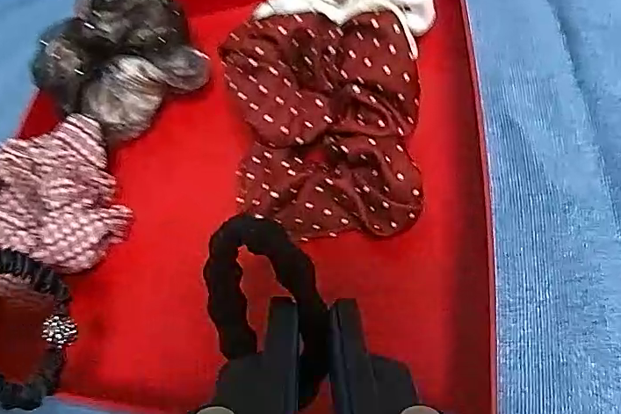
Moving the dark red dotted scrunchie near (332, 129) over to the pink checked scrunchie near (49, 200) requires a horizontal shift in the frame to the left.
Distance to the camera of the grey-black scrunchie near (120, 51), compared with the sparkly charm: farther.
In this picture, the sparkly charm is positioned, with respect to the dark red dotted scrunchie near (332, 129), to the left.
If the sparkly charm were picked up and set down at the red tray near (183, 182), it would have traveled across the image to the right.
